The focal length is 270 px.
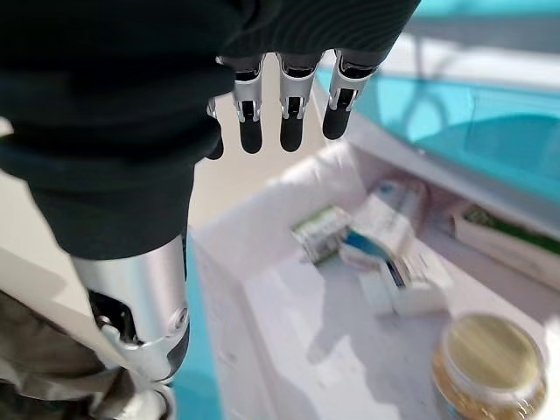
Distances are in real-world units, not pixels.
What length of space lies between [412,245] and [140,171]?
0.29 m

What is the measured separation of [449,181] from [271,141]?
1.383 feet

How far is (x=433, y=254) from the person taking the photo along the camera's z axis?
27.2 cm

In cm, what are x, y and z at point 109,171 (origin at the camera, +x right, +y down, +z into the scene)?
(-3.0, -0.7, 5.0)

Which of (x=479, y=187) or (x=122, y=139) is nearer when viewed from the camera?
(x=122, y=139)

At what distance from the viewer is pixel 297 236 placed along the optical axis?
1.114ft

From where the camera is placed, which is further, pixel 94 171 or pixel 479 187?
pixel 479 187

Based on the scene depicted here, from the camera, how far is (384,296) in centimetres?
26.4

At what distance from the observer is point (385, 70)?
20.7cm

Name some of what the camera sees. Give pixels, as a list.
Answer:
- bottle (485, 367)
- boxes (376, 232)

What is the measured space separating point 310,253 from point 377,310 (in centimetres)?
10.2

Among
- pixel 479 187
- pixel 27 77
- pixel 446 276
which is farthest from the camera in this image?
pixel 446 276

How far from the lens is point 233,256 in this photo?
32.6 centimetres

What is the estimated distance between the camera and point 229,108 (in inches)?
20.38

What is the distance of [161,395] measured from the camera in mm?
833

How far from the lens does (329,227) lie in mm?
327

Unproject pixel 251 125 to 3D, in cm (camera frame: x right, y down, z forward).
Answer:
(-1.3, -4.7, 14.7)
